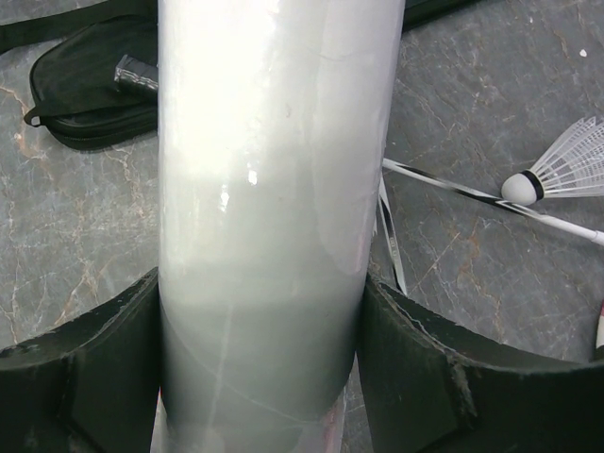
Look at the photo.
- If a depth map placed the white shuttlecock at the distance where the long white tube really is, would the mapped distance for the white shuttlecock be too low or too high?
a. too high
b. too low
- b
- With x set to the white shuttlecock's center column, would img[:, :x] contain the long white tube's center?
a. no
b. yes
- b
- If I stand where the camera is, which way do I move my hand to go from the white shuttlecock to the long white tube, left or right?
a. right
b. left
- b
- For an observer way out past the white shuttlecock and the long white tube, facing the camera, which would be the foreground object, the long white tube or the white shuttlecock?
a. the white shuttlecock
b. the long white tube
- a
